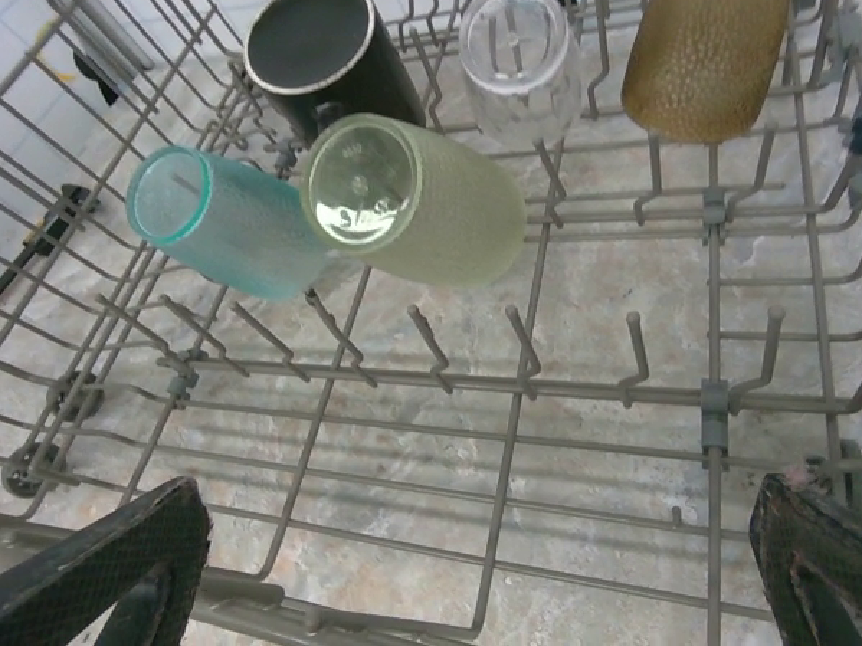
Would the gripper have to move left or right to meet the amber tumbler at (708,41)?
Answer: right
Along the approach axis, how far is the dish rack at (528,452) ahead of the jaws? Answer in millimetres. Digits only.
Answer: 158
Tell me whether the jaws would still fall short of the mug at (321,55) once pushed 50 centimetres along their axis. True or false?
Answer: False
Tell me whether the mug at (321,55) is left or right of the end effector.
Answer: left
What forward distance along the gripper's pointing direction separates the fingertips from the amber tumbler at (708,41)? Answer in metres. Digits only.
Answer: 0.207
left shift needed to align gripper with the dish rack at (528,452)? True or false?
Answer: False
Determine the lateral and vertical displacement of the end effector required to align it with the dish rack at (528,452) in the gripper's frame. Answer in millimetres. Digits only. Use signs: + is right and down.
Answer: (28, 125)
